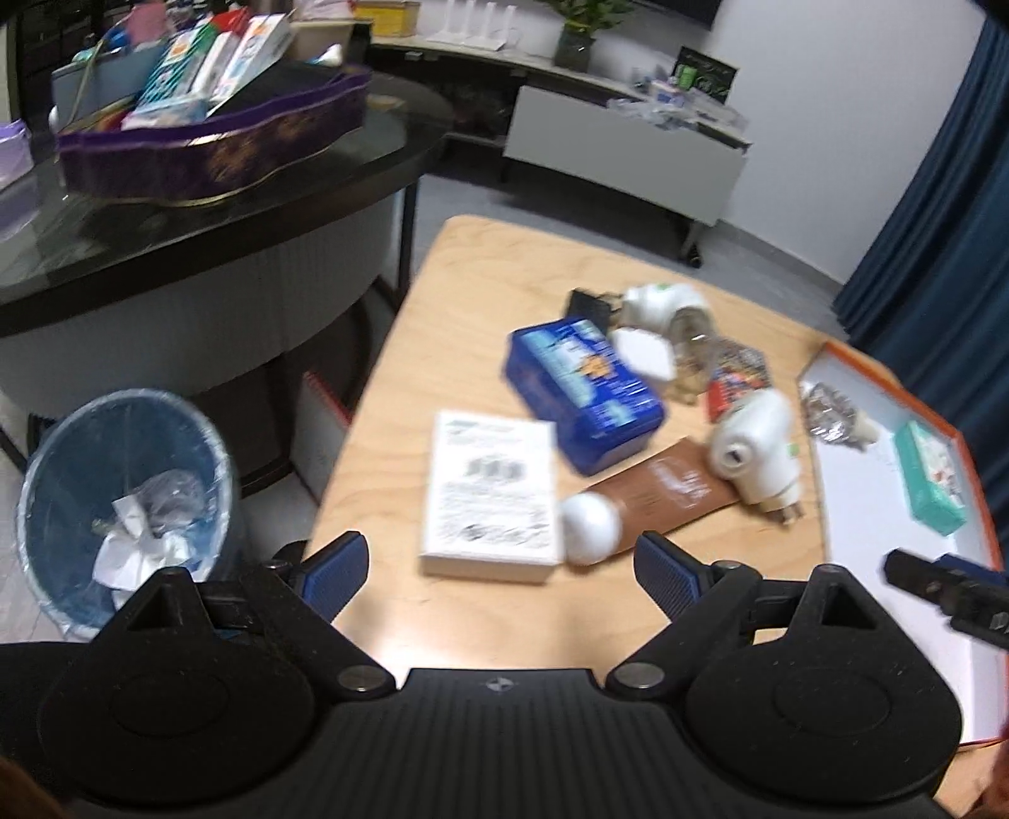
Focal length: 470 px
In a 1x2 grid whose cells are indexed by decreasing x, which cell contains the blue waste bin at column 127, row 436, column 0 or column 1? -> column 1
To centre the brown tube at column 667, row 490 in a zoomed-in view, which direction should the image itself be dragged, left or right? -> left
